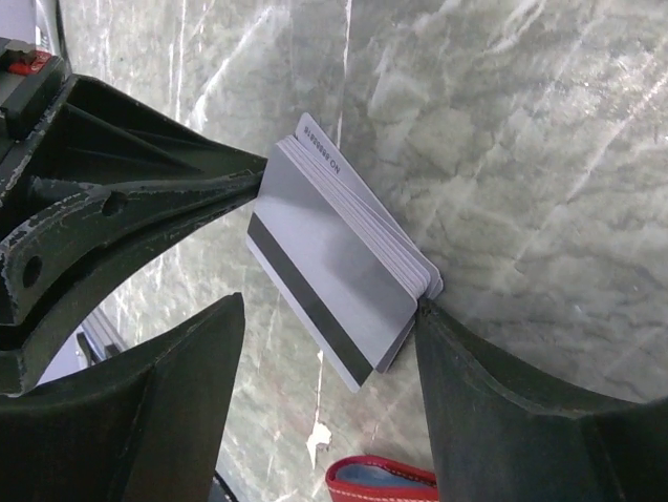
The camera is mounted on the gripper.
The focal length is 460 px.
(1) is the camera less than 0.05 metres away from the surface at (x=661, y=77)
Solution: no
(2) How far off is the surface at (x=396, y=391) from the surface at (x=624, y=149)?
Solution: roughly 11.3 centimetres
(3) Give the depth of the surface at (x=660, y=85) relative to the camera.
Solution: roughly 9.1 centimetres
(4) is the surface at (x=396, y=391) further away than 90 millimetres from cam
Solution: yes
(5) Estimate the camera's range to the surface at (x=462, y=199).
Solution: roughly 13.2 centimetres
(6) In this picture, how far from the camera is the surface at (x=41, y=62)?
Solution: roughly 15.1 centimetres
